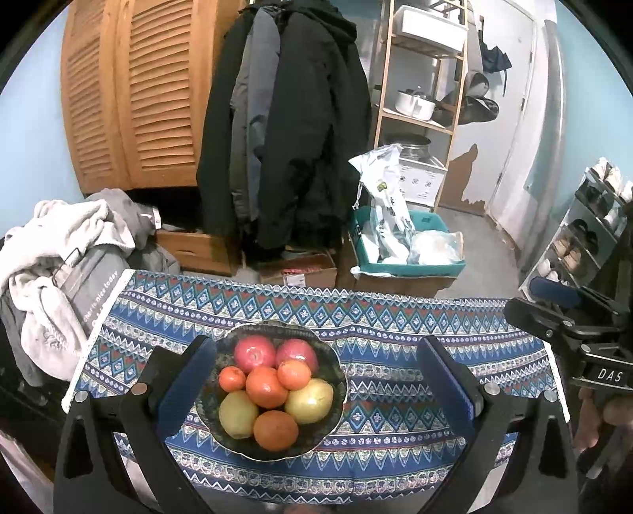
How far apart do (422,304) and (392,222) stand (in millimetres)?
268

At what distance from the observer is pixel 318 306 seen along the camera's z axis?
1.613ft

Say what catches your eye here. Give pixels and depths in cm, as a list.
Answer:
- patterned blue table (396,395): 36.2 cm

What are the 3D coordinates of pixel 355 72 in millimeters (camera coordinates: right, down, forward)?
(142, -676, 641)

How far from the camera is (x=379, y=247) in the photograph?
28.11 inches

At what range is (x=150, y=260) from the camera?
2.547ft

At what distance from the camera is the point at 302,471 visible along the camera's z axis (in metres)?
0.260

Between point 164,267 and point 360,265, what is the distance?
2.456ft

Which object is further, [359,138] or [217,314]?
[359,138]

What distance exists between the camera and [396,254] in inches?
26.96

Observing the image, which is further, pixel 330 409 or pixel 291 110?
pixel 291 110

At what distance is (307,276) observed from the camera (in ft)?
2.778

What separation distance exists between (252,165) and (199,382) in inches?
22.54

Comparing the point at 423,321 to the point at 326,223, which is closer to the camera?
the point at 423,321

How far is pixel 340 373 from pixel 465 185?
183.0 centimetres

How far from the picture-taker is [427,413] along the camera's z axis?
0.341 metres

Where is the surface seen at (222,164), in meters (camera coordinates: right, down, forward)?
(-0.246, -0.272, 0.573)

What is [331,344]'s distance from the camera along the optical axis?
17.09 inches
